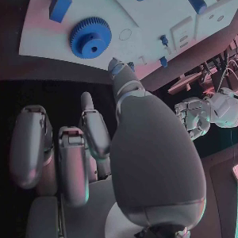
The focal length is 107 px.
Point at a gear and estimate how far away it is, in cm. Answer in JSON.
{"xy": [90, 37], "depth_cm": 12.2}
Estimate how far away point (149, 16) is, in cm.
13.2
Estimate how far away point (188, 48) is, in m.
0.291
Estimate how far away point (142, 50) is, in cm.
22.8
